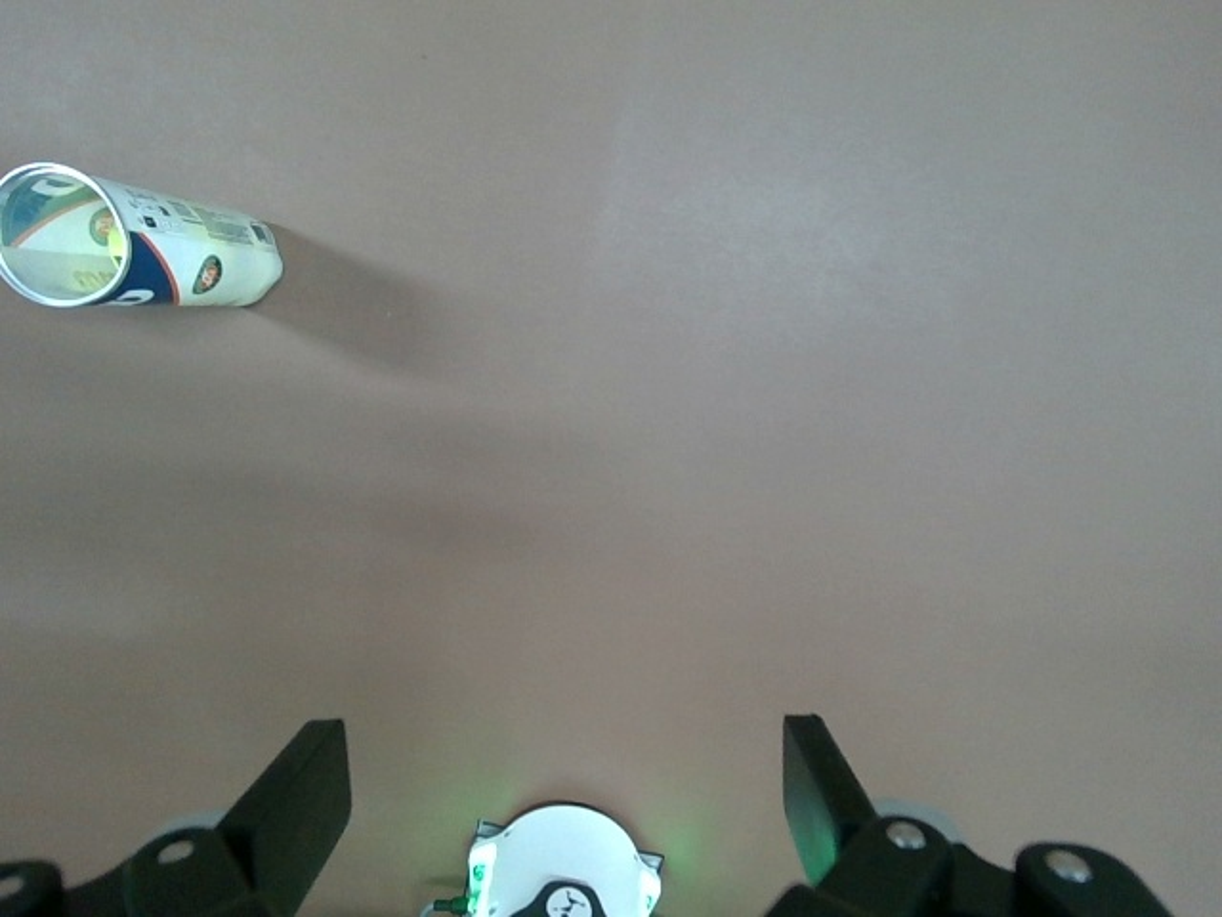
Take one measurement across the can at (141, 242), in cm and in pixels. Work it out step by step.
True span ~ 6.7 cm
Opposite edges: (141, 190), (141, 304)
Span in pixels = 304 - 190 = 114 px
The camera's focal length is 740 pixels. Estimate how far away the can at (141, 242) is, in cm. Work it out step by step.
Depth = focal length * true span / span in pixels = 740 * 6.7 / 114 = 43.5 cm
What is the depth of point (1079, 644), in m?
0.674
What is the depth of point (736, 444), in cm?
63.6
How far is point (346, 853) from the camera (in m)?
0.721
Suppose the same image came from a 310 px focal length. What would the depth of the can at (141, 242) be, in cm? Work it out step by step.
Depth = focal length * true span / span in pixels = 310 * 6.7 / 114 = 18.2 cm
